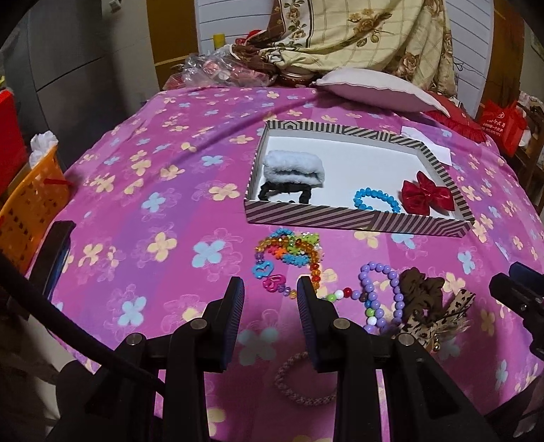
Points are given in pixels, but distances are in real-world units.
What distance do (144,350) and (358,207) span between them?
0.274 metres

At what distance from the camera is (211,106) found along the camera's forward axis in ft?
1.821

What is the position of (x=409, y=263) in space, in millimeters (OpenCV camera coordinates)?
(164, 49, 219)

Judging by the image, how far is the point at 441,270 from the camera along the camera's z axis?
20.7cm

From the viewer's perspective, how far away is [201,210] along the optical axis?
0.277m

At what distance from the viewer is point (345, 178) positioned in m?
0.315

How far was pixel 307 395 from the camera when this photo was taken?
13.5cm

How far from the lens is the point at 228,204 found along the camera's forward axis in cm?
28.4

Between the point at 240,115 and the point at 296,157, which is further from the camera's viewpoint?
the point at 240,115

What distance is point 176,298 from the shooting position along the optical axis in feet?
0.642

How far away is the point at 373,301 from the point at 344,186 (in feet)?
0.581

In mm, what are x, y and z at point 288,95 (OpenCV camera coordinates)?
(52, -399, 608)

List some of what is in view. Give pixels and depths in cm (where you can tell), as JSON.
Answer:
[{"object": "pink woven bracelet", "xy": [300, 382]}, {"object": "orange basket", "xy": [28, 202]}, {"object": "purple bead bracelet", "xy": [381, 294]}, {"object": "black scrunchie", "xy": [284, 195], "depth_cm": 28.9}, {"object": "striped tray", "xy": [353, 221], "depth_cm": 23.8}, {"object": "red bow", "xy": [427, 198], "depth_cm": 26.4}]

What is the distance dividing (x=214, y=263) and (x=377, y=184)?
10.37 inches

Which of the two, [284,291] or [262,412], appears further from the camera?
[284,291]

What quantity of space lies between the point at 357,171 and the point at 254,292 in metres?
0.250

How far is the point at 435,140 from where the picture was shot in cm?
45.2
